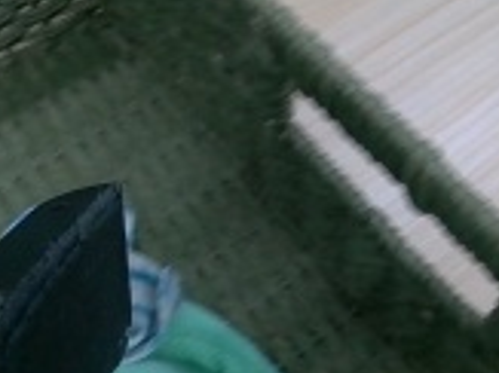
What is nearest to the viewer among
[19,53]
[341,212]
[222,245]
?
[341,212]

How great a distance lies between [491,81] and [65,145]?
19.3cm

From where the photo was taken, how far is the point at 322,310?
247 mm

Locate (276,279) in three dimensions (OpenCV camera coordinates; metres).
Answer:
(0.011, 0.036, 0.255)

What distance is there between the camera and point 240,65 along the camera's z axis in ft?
0.666

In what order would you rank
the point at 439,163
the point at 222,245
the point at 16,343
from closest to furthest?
the point at 16,343 < the point at 439,163 < the point at 222,245

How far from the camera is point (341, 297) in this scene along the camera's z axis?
0.249 metres

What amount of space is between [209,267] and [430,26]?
16.3cm

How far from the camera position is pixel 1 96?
0.306 metres

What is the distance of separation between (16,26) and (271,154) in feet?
0.478

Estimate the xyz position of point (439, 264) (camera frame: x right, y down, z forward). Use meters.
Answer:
(0.075, 0.031, 0.257)

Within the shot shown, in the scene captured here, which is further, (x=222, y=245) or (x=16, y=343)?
(x=222, y=245)

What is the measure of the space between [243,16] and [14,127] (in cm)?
15.7

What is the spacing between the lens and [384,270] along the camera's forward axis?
203 mm

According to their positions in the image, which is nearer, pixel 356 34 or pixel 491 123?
pixel 491 123

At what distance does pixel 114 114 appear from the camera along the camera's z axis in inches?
11.68

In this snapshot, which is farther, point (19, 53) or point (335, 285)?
point (19, 53)

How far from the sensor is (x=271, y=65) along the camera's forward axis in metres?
0.177

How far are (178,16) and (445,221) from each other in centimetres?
12.3

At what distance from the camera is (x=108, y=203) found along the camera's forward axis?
94 millimetres

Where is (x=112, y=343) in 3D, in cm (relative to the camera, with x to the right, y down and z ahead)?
(-1.9, 2.2, 9.5)

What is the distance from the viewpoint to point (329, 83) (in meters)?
0.158

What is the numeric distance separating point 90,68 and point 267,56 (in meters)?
0.157
